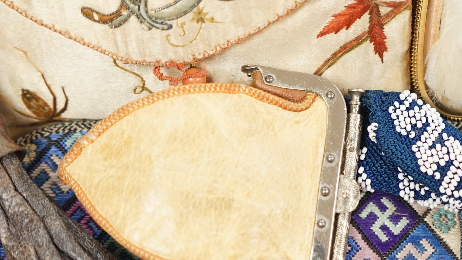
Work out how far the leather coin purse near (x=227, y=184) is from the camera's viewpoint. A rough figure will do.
261 millimeters.
